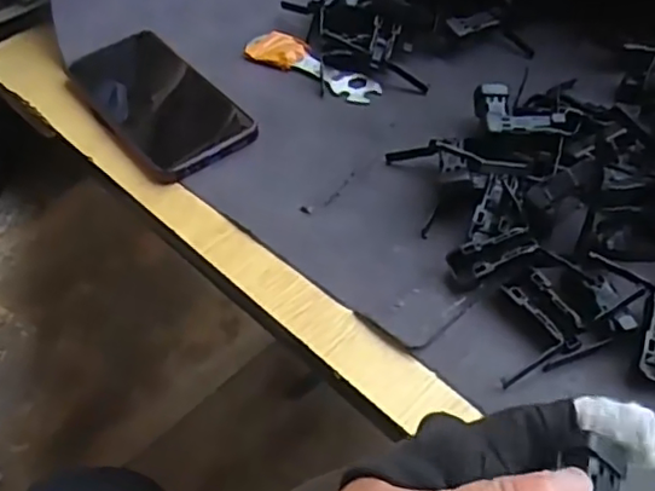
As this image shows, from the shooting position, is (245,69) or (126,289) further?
(126,289)

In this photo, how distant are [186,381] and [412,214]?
543 mm

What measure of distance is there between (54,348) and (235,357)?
27.8 centimetres

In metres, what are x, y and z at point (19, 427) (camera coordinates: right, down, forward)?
(-0.312, 0.184, 0.711)

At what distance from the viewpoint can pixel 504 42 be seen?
527 millimetres

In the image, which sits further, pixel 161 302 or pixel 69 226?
pixel 161 302

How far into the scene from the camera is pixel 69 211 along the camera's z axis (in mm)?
619

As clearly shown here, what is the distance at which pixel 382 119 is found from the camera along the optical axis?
0.485m

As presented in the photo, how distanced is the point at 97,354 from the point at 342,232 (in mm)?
426

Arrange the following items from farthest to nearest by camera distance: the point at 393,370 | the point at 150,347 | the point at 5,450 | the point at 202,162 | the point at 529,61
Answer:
the point at 150,347
the point at 5,450
the point at 529,61
the point at 202,162
the point at 393,370

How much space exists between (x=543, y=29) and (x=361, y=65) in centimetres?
14.0

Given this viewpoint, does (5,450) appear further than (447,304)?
Yes

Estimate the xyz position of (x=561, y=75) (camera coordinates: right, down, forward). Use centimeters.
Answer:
(16.4, -11.9, 49.2)

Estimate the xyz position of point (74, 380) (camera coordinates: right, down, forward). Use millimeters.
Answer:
(-265, 141, 734)

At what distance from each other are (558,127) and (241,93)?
0.737 ft

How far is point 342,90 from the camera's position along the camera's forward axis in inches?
20.02

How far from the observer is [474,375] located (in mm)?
345

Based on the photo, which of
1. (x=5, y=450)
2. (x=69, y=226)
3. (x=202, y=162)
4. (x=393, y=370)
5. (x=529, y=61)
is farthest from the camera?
(x=5, y=450)

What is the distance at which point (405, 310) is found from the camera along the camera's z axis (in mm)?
369

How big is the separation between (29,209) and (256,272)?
29.0 centimetres

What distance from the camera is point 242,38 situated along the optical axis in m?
0.562

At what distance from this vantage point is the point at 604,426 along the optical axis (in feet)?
0.808

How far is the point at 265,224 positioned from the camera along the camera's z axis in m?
0.425
